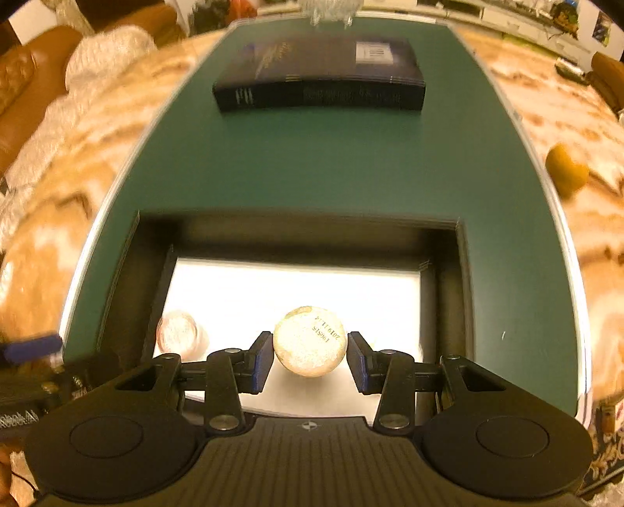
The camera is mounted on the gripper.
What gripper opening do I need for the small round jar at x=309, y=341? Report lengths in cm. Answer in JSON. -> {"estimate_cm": 3.4}
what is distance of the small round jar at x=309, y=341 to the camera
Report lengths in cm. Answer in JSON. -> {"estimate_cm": 12.7}
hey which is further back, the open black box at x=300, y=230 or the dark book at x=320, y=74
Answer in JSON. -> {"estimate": "dark book"}
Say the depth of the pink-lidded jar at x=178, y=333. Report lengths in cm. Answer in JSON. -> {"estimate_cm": 20.3}
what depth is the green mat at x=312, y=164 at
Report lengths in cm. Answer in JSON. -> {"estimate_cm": 29.1}
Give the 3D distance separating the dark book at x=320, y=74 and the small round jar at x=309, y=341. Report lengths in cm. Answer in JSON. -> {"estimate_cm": 31.1}
